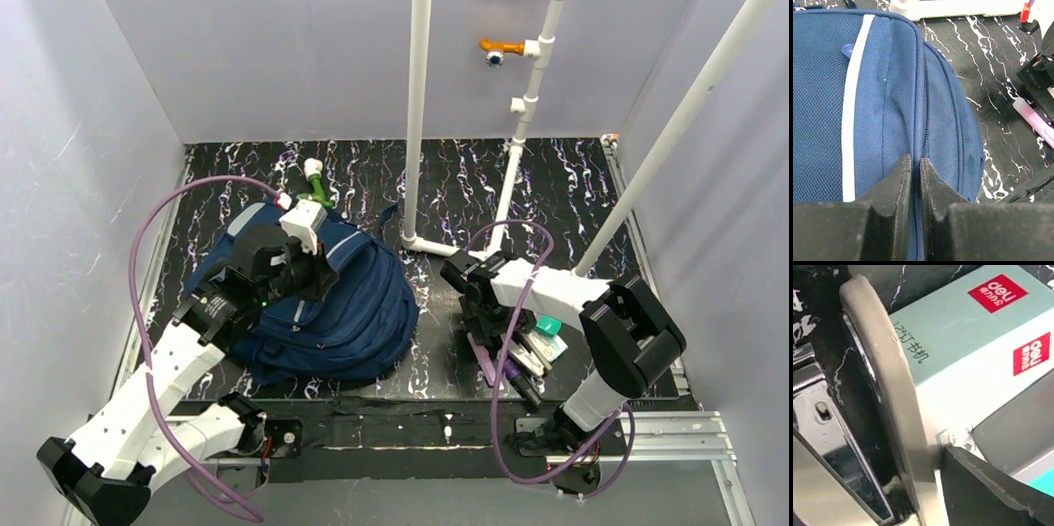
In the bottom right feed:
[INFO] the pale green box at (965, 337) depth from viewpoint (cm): 13.0
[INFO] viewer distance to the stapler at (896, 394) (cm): 11.7
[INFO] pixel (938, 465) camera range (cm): 14.8
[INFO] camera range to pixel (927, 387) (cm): 12.5
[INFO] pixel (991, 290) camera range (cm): 13.9
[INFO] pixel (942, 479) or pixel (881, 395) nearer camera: pixel (881, 395)
